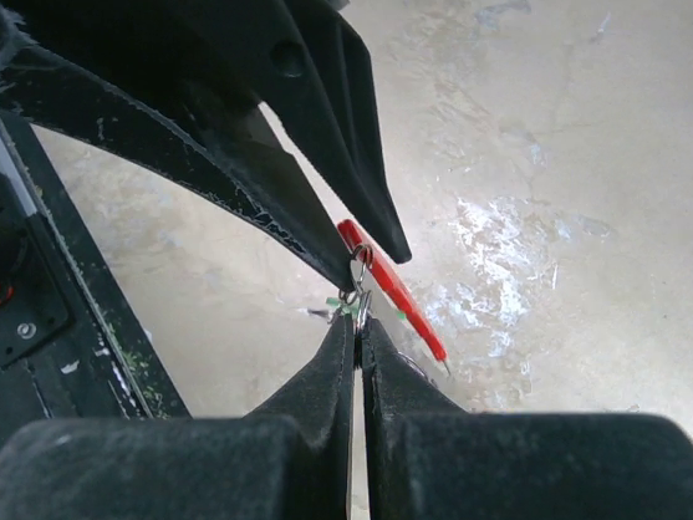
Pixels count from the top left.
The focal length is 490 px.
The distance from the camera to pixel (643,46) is 426 mm.
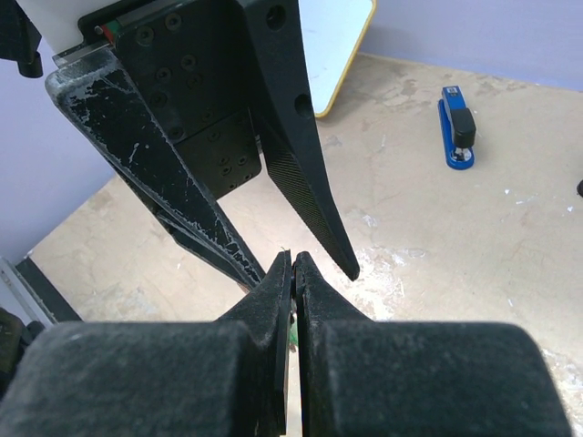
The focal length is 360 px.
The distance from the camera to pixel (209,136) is 155 mm.
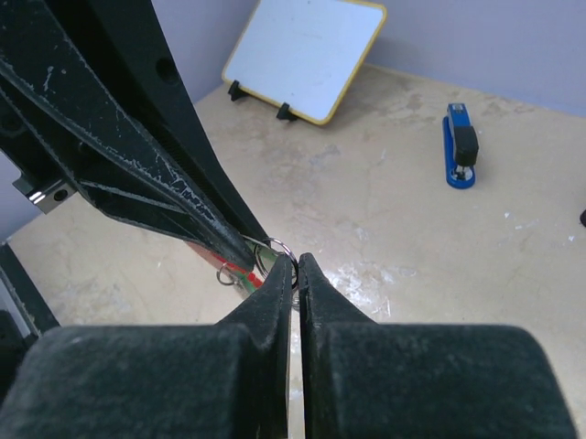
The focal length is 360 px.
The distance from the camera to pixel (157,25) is 119 mm.
